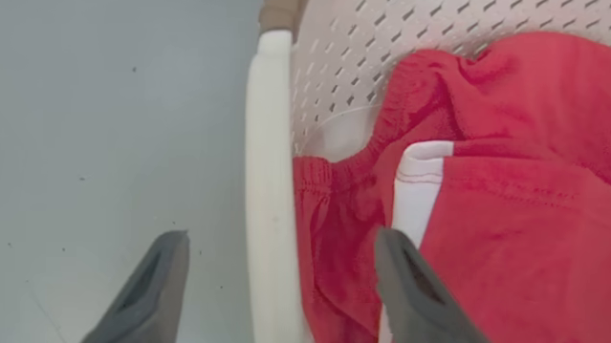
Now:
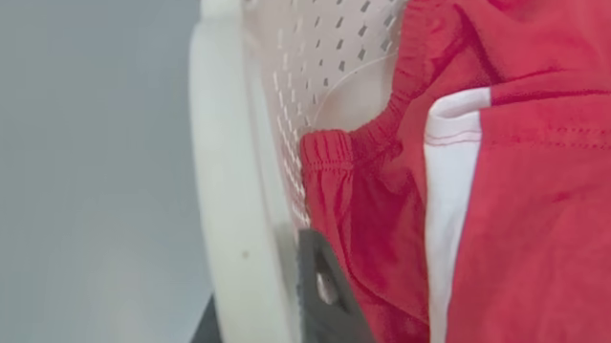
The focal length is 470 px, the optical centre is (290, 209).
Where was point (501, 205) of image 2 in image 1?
moved
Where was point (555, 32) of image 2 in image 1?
moved
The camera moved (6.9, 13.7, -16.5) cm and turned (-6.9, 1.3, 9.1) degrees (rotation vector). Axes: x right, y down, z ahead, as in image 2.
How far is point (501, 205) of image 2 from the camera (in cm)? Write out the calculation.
In image 1: it moved, so can't triangulate
Depth ≈ 13.8 cm
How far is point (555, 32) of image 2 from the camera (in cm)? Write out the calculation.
In image 1: it moved, so can't triangulate
Depth ≈ 14.4 cm
